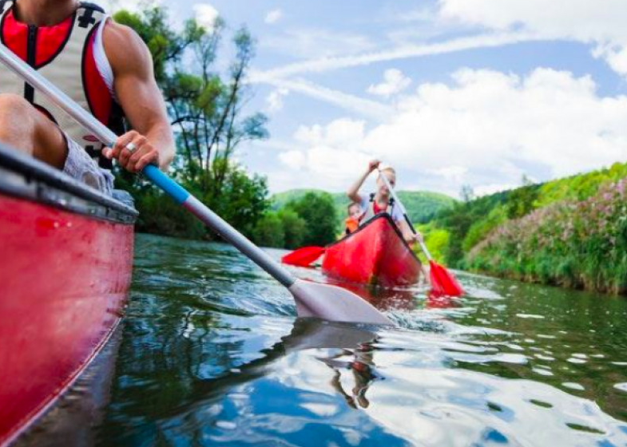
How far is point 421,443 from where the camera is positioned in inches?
53.3

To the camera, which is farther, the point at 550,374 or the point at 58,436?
the point at 550,374

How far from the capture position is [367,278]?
21.2ft

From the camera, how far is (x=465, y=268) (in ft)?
63.2

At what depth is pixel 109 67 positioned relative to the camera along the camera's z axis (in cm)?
228

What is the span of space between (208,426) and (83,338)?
1.60 feet

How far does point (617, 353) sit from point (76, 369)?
2739mm

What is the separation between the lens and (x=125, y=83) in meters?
2.34

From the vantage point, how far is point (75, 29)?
2214 mm

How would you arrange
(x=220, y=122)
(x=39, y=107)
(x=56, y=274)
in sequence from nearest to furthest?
1. (x=56, y=274)
2. (x=39, y=107)
3. (x=220, y=122)

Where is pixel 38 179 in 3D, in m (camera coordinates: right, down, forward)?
(-0.52, -0.08, 0.97)

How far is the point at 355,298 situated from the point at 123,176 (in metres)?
18.5

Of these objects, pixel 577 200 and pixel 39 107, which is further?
pixel 577 200

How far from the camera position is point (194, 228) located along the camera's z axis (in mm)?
20981

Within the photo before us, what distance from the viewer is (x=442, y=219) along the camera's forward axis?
5790 centimetres

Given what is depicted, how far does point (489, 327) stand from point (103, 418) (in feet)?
9.19

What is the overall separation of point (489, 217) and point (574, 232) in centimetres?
2225

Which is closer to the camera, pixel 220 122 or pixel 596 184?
pixel 596 184

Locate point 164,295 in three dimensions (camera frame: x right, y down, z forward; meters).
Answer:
(-0.97, 0.47, 3.34)

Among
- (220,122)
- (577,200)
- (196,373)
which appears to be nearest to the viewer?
(196,373)

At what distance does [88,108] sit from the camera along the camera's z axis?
2.35 metres

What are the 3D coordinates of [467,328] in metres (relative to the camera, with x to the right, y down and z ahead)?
(1.01, 0.68, 3.36)

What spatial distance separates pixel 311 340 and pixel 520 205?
89.0 feet
